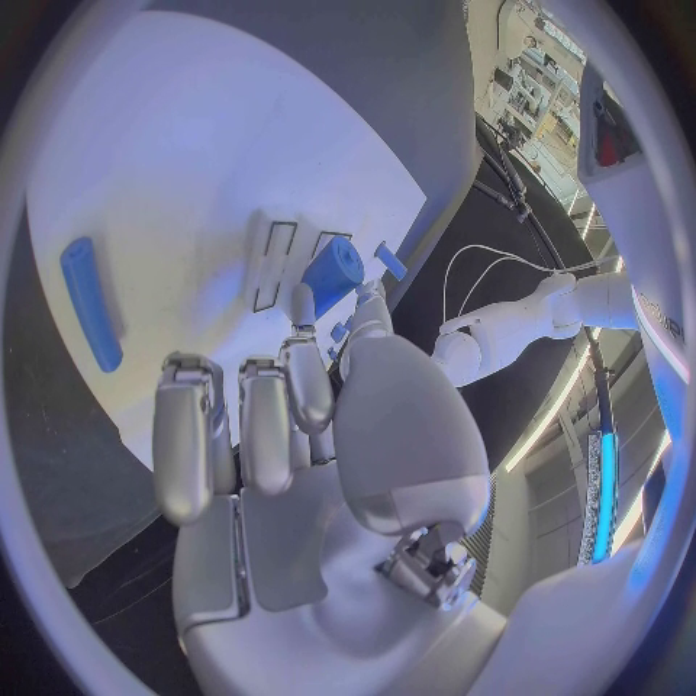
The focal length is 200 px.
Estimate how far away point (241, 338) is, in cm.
15.6
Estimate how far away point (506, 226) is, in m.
0.495
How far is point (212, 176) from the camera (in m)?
0.064
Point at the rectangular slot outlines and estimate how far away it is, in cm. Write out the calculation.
Position in the image: (276, 257)
Edges: (259, 311), (284, 223)
Size in the image = sqrt((284 - 259)**2 + (311 - 223)**2) = 91 px
Actual size ~ 5.5 cm
Depth = focal length * actual size / size in the image = 200 * 5.5 / 91 = 12.1 cm
